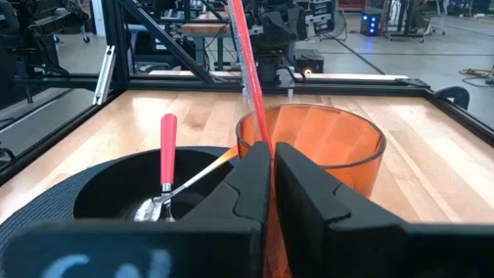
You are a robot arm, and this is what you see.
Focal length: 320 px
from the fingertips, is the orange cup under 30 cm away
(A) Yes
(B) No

(A)

